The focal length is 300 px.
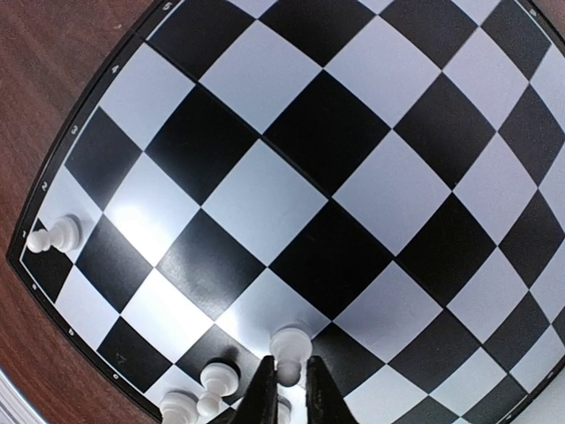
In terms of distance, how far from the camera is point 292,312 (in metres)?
0.105

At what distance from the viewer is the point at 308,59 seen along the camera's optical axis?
9.5 centimetres

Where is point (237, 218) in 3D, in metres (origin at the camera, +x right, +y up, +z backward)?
(-0.017, -0.003, -0.103)

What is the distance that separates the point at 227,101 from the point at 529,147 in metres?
0.120

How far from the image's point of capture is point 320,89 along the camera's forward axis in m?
0.096

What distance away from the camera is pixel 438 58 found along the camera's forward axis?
0.301ft

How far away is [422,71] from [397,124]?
24 millimetres

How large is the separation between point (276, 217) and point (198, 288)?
4.0 cm

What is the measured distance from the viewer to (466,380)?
0.105 meters

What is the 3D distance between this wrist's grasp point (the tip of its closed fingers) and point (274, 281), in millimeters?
32

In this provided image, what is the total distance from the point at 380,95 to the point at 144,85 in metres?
0.088

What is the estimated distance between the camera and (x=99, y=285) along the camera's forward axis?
11.0 centimetres

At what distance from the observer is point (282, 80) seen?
9.7cm

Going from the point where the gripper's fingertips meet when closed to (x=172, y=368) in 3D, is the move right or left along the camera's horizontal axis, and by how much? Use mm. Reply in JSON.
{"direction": "left", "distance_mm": 52}

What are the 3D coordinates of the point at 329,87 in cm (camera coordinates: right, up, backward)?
(1.5, 4.2, -9.6)

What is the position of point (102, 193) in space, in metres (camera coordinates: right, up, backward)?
(-0.074, 0.006, -0.105)

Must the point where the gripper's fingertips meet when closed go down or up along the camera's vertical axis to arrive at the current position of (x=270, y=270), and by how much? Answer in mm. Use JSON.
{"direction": "up", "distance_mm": 33}

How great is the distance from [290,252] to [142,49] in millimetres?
98

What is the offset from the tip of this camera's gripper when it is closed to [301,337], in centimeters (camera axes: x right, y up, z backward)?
(0.4, 0.8, -0.9)

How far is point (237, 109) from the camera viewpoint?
0.324 ft

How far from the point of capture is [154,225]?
10.5 centimetres

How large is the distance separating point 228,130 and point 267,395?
0.274ft
